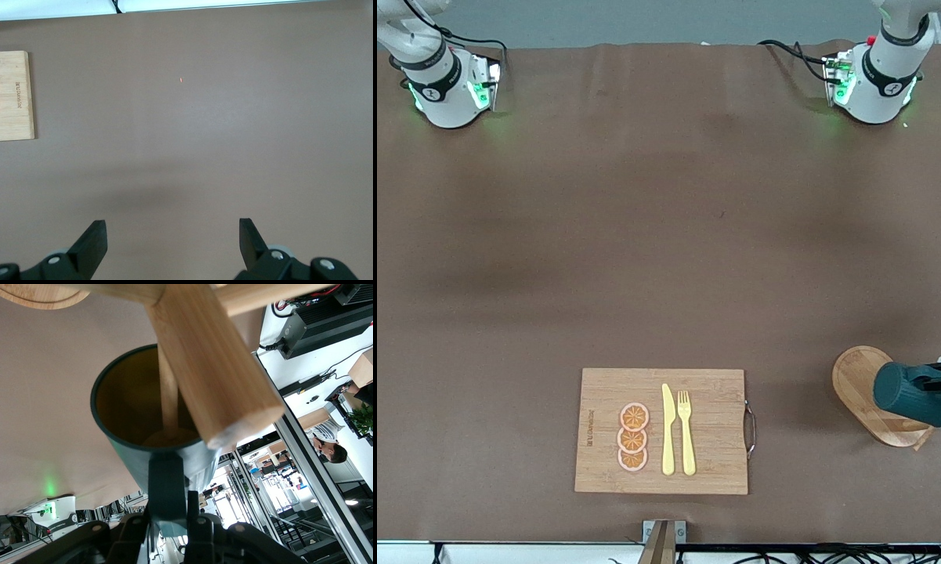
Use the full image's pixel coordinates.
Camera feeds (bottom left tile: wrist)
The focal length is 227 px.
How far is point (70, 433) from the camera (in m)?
0.60
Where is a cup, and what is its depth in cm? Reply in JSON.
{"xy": [137, 453], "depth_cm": 10.9}
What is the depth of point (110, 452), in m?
0.84
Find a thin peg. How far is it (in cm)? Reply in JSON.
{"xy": [168, 392], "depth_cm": 10.6}
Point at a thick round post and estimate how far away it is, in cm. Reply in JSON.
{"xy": [218, 363], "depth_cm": 6.2}
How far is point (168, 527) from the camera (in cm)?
11.8
